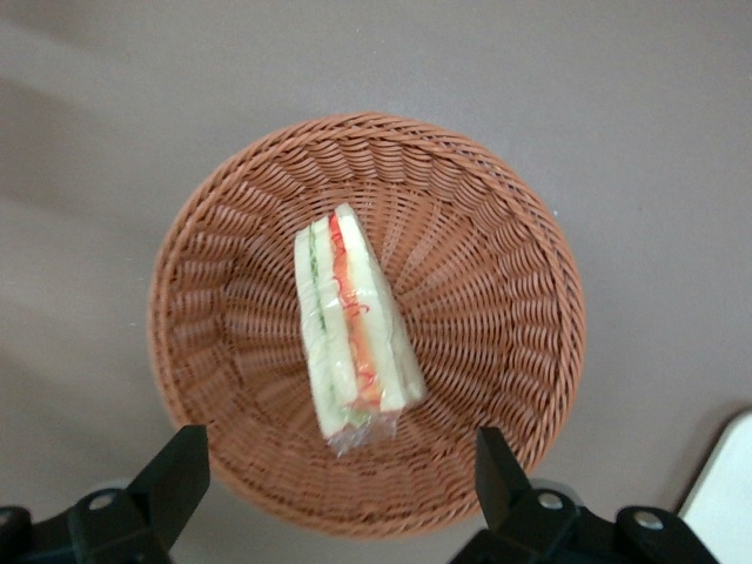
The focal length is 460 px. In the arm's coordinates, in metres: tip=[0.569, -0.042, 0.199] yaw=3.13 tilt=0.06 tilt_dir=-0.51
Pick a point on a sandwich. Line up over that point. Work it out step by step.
Sandwich: pixel (350, 324)
Going straight down, the gripper lands at: (363, 367)
Offset right in the image ≈ -0.008 m
Offset up in the image ≈ 0.019 m
Image right, in the arm's axes = (cos(yaw), sin(yaw)) = (cos(3.13), sin(3.13)) = (-1.000, 0.012)
Image up, in the arm's axes = (-sin(yaw), cos(yaw)) = (-0.012, -1.000)
Move = offset right × image right + offset up × image up = -0.008 × (-1.000, 0.012) + 0.019 × (-0.012, -1.000) = (0.008, -0.019) m
Target = tip + move = (0.569, -0.042) + (0.008, -0.019) = (0.577, -0.061) m
Length of the move = √(0.008² + (-0.019)²) = 0.021 m
Already lined up (within 0.02 m)? 0.021 ≥ 0.02, so no
